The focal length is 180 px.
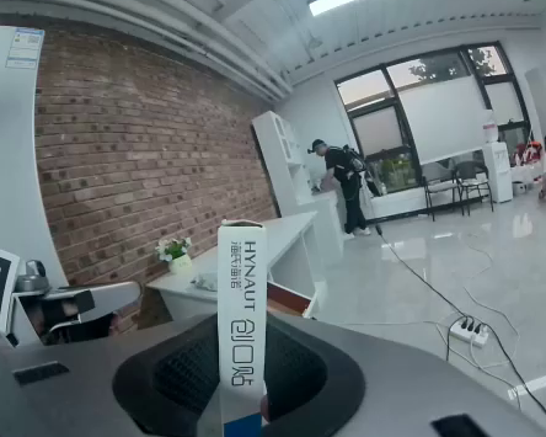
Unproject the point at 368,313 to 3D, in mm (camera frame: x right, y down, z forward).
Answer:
(690, 662, 1191)

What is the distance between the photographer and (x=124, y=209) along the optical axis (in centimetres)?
76.9

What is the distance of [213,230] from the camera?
1.307 metres

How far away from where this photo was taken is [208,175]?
4.476ft

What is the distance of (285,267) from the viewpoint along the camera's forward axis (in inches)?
53.17

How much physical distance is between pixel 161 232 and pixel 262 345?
105.5 centimetres

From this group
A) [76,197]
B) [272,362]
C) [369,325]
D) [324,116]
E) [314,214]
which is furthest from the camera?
[324,116]

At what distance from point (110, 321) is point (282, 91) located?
3.413 metres

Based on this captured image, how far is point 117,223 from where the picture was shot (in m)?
0.724

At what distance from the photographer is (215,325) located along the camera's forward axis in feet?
0.287

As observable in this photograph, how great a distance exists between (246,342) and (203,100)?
6.190 feet

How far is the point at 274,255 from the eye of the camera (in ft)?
2.637

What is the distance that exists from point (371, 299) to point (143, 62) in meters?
2.469

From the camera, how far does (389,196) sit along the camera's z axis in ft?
9.256

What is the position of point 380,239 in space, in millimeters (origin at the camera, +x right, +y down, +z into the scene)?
(1414, 268, 2311)

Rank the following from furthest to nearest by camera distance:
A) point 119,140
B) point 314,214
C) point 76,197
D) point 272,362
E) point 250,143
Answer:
point 250,143
point 314,214
point 119,140
point 76,197
point 272,362

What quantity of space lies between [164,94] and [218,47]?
829 mm

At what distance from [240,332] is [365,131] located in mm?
3641

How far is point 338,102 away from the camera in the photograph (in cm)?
278.6

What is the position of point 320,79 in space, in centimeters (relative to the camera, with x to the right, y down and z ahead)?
(86.1, -235.0, 275.3)

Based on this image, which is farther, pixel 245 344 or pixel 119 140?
pixel 119 140

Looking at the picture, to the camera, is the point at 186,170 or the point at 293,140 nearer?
the point at 186,170

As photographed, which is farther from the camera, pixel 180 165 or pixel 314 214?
pixel 314 214
